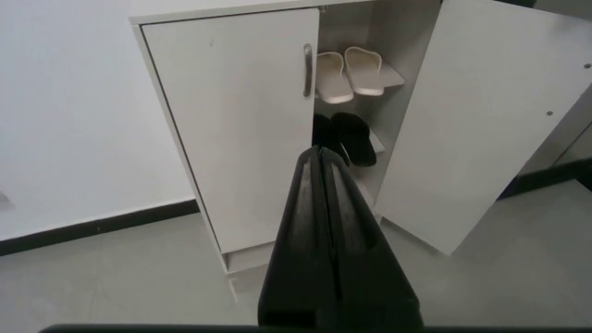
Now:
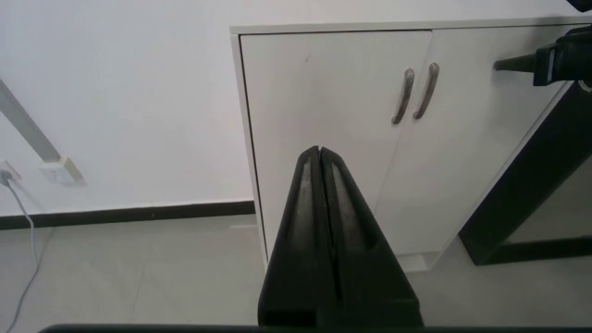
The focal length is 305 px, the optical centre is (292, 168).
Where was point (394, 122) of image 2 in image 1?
[305, 95]
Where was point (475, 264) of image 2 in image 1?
hidden
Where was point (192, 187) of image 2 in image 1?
[136, 193]
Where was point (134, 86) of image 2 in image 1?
[53, 95]
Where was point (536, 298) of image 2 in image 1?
[467, 244]
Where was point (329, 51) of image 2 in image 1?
[230, 34]
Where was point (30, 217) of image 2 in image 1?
out of view
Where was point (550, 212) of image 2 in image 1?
hidden
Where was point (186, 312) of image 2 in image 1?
[146, 318]
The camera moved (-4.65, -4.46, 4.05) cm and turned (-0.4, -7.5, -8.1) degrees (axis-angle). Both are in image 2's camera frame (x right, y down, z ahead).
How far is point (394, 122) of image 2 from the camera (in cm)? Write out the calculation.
Same point in image 1: (305, 95)
Lens distortion: small
Without the rotation = (305, 95) rotated by (0.4, 7.5, 8.1) degrees = (356, 97)
Disparity in x = 356 − 394 = -38 px
Pixels from centre = 356 − 292 = 64 px
Depth = (focal length × move right − pixels from centre × move ahead) ÷ disparity = (305 × (-4.65) − 64 × 4.05) ÷ (-38) = (-1418.25 − 259.2) ÷ (-38) = -1677.45 ÷ (-38) = 44.1 cm
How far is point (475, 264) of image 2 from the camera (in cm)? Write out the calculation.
Same point in image 1: hidden, so can't triangulate
Estimated depth ≈ 87.4 cm
